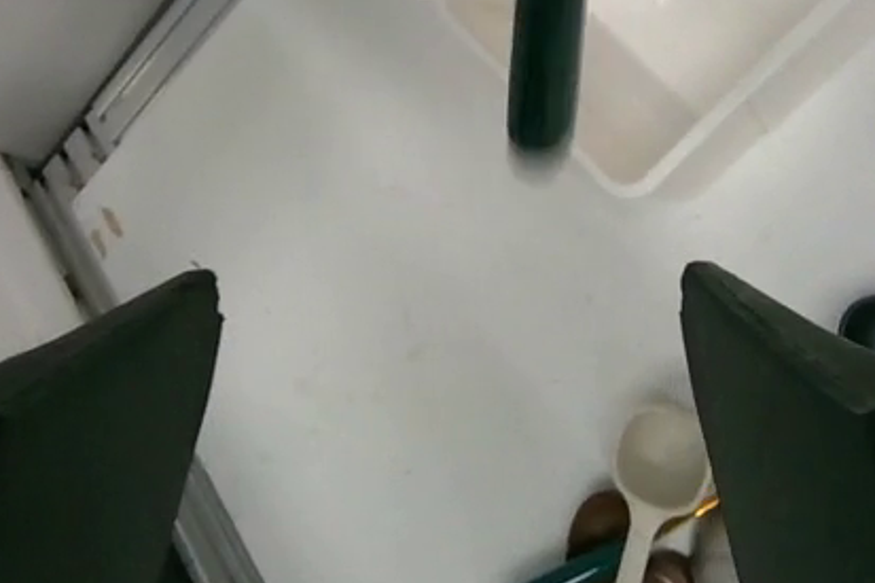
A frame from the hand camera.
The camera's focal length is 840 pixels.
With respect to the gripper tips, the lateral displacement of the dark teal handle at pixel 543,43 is 1.6 centimetres to the right.
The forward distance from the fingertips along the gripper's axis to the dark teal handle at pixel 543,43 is 2.4 centimetres.
